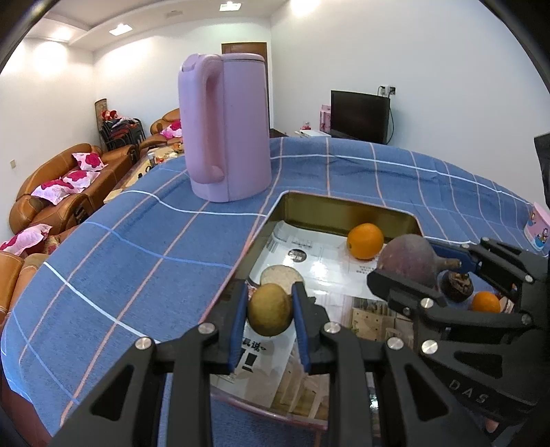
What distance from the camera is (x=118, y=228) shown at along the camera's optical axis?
8.53 inches

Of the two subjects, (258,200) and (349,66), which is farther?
(349,66)

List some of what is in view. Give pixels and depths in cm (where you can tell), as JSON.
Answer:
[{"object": "pink box", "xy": [538, 228]}, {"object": "gold tin tray", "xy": [343, 209], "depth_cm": 21.1}, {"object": "tall pink kettle", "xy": [226, 127], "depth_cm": 23.6}, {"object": "blue checked tablecloth", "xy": [137, 258], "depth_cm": 20.0}, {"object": "orange", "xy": [365, 240], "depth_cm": 18.1}, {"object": "dark fruit", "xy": [459, 283]}]

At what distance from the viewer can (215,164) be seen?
25.8cm

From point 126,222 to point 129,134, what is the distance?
3650 millimetres

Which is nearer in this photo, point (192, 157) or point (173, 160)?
point (192, 157)

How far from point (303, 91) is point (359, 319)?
3130 mm

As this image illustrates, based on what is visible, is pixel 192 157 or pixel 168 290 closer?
pixel 168 290

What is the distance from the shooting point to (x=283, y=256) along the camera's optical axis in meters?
0.204

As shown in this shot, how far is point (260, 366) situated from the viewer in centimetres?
12.1

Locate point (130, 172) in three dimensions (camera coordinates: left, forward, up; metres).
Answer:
(1.209, 1.492, 0.551)

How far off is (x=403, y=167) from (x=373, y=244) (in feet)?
0.796

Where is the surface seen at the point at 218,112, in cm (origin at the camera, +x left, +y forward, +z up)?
(6.1, 21.9, 14.8)

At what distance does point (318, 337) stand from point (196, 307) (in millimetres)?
121

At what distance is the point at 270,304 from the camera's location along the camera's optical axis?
0.100m

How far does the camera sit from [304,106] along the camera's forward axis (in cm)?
255.8

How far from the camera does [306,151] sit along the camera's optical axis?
0.364 meters

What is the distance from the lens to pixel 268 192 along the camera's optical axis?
0.319 m
